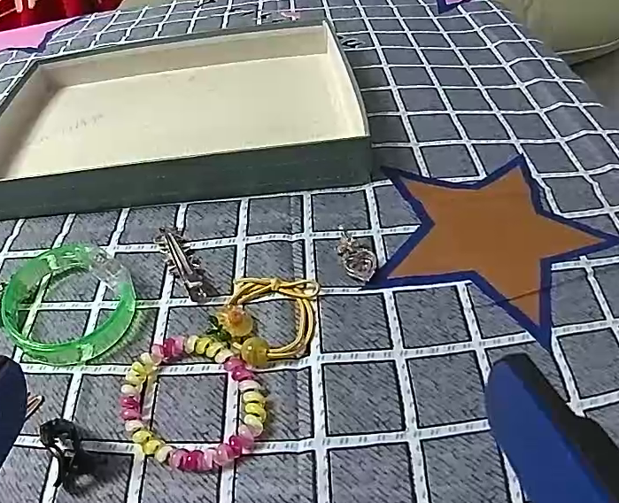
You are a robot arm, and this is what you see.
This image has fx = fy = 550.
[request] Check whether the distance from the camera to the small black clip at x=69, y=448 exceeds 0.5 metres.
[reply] no
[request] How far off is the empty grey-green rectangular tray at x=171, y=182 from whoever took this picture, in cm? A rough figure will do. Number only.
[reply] 33
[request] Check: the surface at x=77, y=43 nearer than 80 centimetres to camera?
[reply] yes
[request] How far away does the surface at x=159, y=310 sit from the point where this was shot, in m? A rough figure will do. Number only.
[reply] 0.28
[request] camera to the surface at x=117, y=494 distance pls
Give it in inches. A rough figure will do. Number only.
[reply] 8
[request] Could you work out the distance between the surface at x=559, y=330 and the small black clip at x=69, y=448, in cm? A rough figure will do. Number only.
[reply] 24
